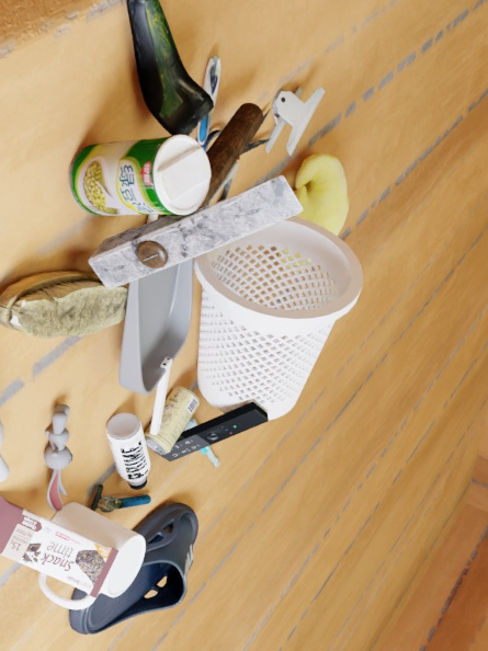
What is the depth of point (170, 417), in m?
1.222
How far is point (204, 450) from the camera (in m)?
1.386
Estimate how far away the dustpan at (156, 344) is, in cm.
111.1
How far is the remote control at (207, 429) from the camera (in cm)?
124.1
